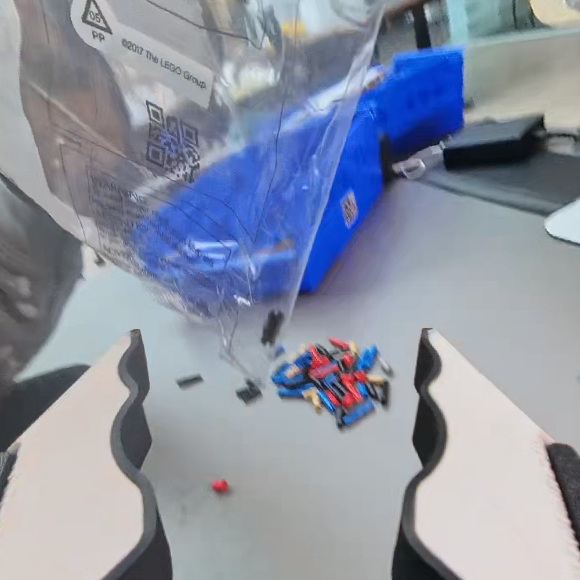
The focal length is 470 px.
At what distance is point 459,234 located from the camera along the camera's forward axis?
485 millimetres

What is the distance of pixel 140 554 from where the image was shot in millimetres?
62

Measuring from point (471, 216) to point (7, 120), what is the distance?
45.2 centimetres

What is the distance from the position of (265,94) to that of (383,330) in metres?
0.263

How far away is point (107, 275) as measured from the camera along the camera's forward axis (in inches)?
32.57

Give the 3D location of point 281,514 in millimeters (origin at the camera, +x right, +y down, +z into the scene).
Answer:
(-5, 133, 256)

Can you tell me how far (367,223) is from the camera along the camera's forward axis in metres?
0.594

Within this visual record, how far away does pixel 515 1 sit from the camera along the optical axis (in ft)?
17.694

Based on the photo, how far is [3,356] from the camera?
0.411m

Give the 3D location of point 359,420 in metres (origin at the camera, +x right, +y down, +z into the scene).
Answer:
(0.047, 0.089, 0.303)

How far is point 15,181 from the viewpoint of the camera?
0.159 meters

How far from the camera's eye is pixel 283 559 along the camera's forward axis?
0.229m

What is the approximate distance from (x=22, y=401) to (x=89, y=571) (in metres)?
0.494

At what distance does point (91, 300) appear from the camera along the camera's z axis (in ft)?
2.447

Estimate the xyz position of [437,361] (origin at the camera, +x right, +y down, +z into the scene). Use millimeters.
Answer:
(37, 19, 116)
